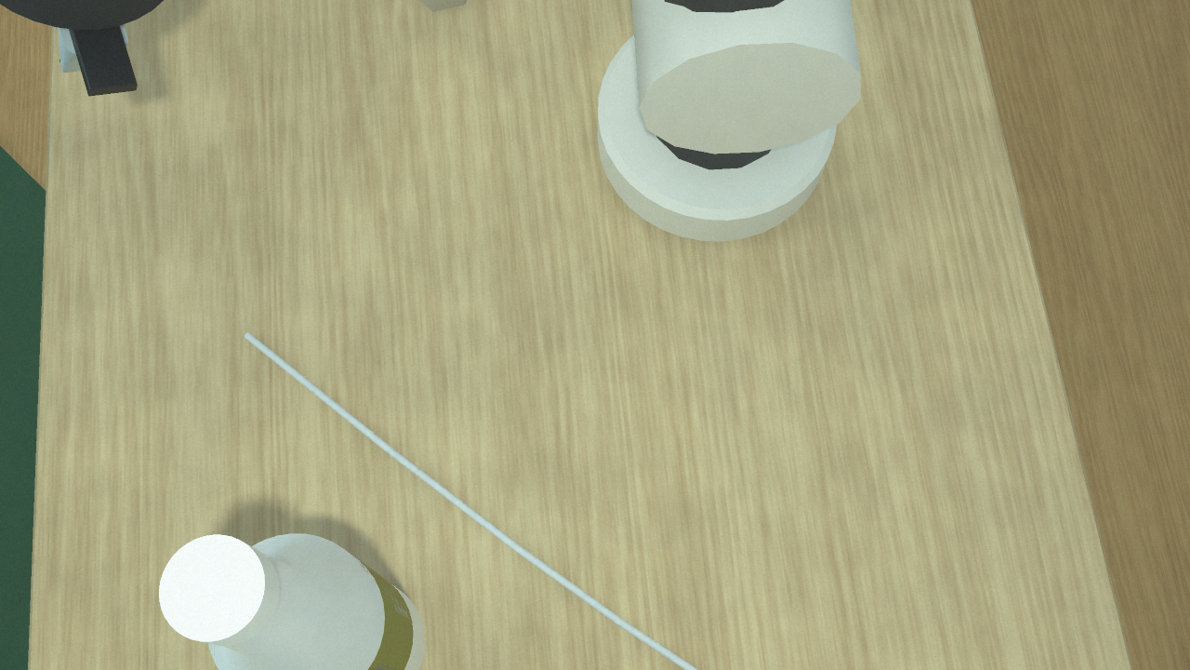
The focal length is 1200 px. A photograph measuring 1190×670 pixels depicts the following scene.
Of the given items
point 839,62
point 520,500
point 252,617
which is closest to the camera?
point 252,617

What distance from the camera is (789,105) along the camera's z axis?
0.509m

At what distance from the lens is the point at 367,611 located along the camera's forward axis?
0.425 m

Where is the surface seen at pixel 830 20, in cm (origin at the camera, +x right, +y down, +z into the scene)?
(9.4, -12.5, 47.5)

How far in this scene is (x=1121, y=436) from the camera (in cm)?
129.1

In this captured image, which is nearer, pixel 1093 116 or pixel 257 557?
pixel 257 557

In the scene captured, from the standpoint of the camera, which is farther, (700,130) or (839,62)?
(700,130)

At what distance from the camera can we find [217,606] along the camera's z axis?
339 millimetres

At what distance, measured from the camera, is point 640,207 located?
0.614 m

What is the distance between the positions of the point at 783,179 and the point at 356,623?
309mm

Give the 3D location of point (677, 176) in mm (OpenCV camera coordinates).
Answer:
(41, -79, 597)

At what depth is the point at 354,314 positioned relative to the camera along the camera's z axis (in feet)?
2.004

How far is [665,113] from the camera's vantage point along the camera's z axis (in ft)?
1.674

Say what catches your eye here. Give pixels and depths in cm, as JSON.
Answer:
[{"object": "bottle", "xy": [289, 606], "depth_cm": 36.9}]

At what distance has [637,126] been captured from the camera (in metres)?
0.606

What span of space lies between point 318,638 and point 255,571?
0.066 meters

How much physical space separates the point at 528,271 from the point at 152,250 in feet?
0.642

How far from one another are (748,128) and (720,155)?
2.28 inches
